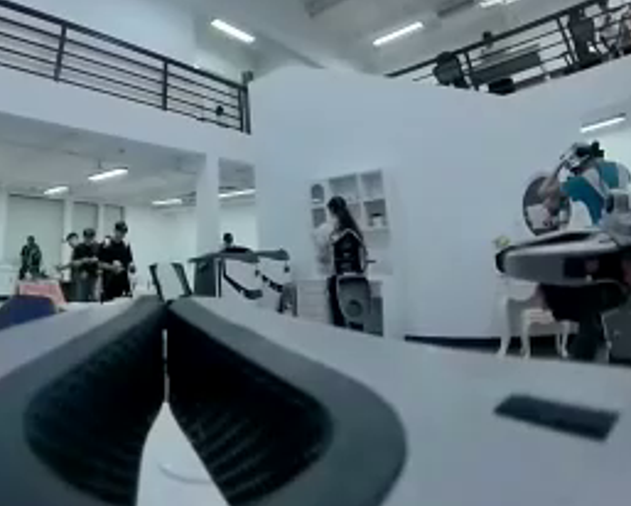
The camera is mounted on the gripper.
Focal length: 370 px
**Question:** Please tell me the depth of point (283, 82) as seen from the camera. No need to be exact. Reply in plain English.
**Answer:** Point (283, 82) lies at roughly 16 ft from the camera.

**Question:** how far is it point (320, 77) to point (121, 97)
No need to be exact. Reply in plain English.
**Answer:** From point (320, 77) to point (121, 97) it is 9 ft.

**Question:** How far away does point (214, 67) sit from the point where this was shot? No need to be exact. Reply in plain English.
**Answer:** The picture puts point (214, 67) at a depth of 16 ft.

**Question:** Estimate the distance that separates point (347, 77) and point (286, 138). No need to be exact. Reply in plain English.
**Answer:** From point (347, 77) to point (286, 138) it is 4 ft.

